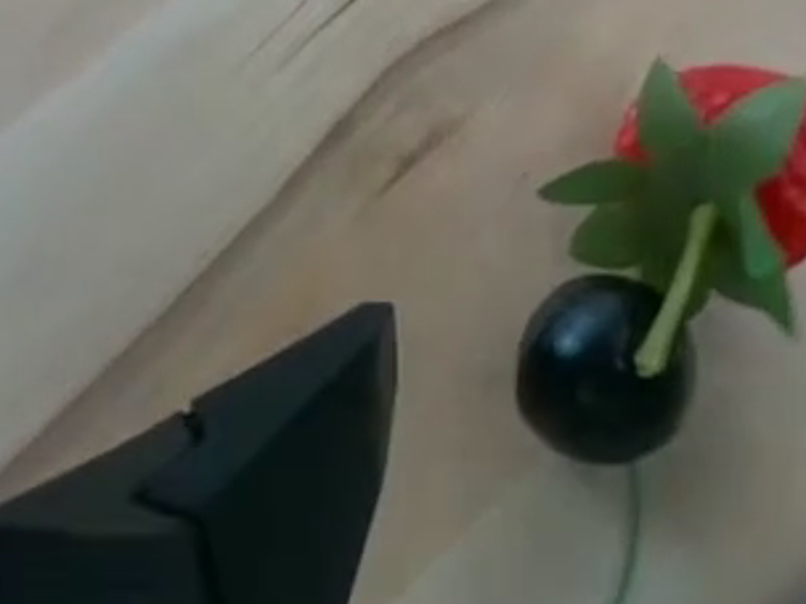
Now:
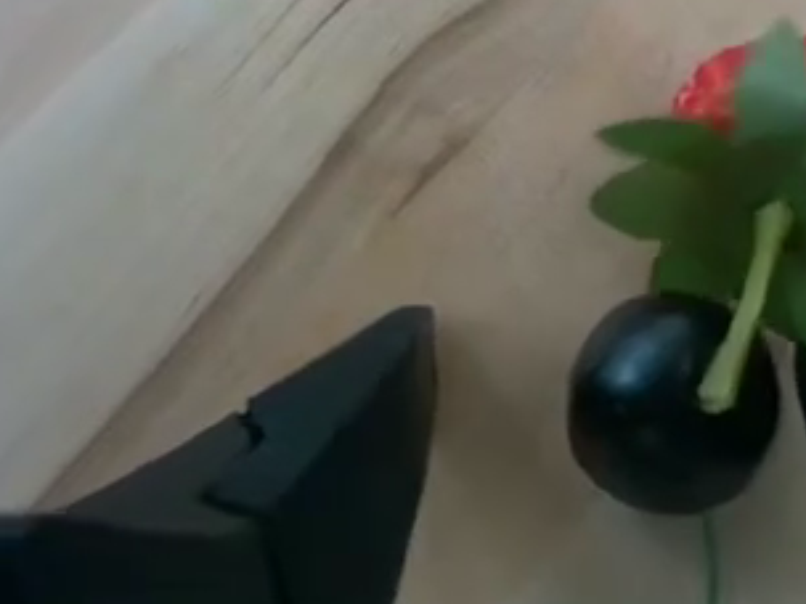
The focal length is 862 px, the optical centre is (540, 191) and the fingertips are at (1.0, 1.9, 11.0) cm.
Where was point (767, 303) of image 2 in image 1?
[694, 286]
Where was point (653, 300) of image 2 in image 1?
[593, 279]
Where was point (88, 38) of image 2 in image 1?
[119, 21]
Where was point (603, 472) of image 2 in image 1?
[546, 428]
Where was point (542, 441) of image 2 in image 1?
[497, 397]
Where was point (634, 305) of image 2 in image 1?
[577, 283]
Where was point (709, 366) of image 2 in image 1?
[644, 339]
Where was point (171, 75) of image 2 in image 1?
[188, 59]
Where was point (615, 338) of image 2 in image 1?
[560, 310]
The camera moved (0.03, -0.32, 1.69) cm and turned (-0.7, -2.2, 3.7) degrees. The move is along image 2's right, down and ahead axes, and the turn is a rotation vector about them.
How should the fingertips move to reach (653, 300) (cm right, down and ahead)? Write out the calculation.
Match in image 1: (593, 279)
Lens distortion: small
Without the rotation = (593, 279) rotated by (0.7, 2.2, -3.7) degrees = (631, 264)
Parallax in y = 264 − 300 = -36 px
Pixels from centre = 264 − 191 = 73 px
Depth = (focal length × move down − pixels from centre × move ahead) ÷ parallax = (862 × (-0.32) − 73 × 1.69) ÷ (-36) = (-275.84 − 123.37) ÷ (-36) = -399.21 ÷ (-36) = 11.1 cm
Right of the camera = (x − centre x) × depth ÷ focal length = (653 − 540) × 11.1 ÷ 862 = 1.5 cm
Down from the camera = (y − centre y) × depth ÷ focal length = (300 − 191) × 11.1 ÷ 862 = 1.4 cm
From the fingertips = (right, down, depth) − fingertips = (1.5, 1.4, 11.1) − (1.0, 1.9, 11.0) = (0.5, -0.5, 0.1) cm
Between the fingers? yes
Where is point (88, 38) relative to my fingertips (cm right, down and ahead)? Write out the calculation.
Match in image 1: (119, 21)
Lens distortion: small
Without the rotation = (119, 21) rotated by (0.7, 2.2, -3.7) degrees = (148, 39)
Parallax in x = 148 − 88 = 60 px
Pixels from centre = 148 − 540 = -392 px
Depth = (focal length × move right − pixels from centre × move ahead) ÷ parallax = (862 × 0.03 − (-392) × 1.69) ÷ 60 = (25.86 − (-662.48)) ÷ 60 = 688.34 ÷ 60 = 11.5 cm
Right of the camera = (x − centre x) × depth ÷ focal length = (88 − 540) × 11.5 ÷ 862 = -6.0 cm
Down from the camera = (y − centre y) × depth ÷ focal length = (38 − 191) × 11.5 ÷ 862 = -2.0 cm
From the fingertips = (right, down, depth) − fingertips = (-6.0, -2.0, 11.5) − (1.0, 1.9, 11.0) = (-7.0, -3.9, 0.5) cm
Between the fingers? no
